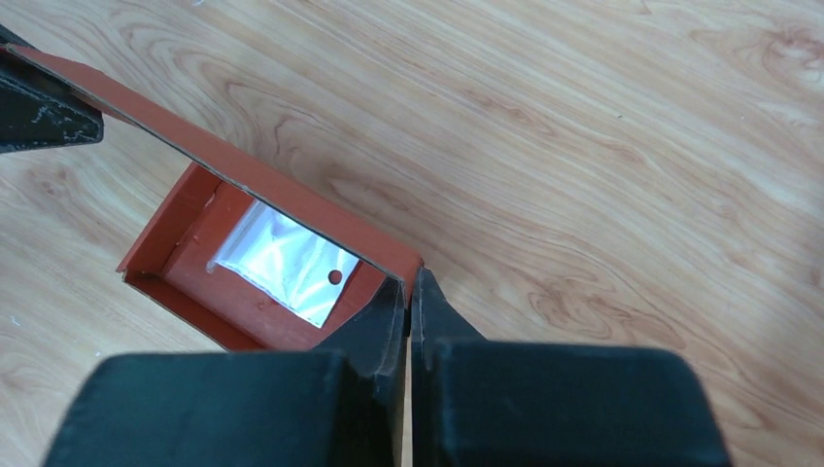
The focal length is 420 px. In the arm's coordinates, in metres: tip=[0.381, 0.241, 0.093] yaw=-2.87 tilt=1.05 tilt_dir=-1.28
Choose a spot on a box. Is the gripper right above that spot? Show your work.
Box: pixel (216, 301)
Where the gripper would land: (403, 288)
Gap right in the image ≈ -0.099 m
Gap up in the image ≈ -0.006 m
Image right, in the arm's axes = (cos(yaw), sin(yaw)) = (cos(-2.87), sin(-2.87)) = (-0.963, -0.268)
Image up, in the arm's axes = (-sin(yaw), cos(yaw)) = (0.268, -0.963)
Move = gap right × image right + gap up × image up = -0.099 × (-0.963, -0.268) + (-0.006) × (0.268, -0.963) = (0.094, 0.032) m
New position = tip + move = (0.381, 0.241) + (0.094, 0.032) = (0.475, 0.273) m
Length of the move = √(0.094² + 0.032²) = 0.099 m
Lined up (within 0.02 m)? 0.099 ≥ 0.02, so no
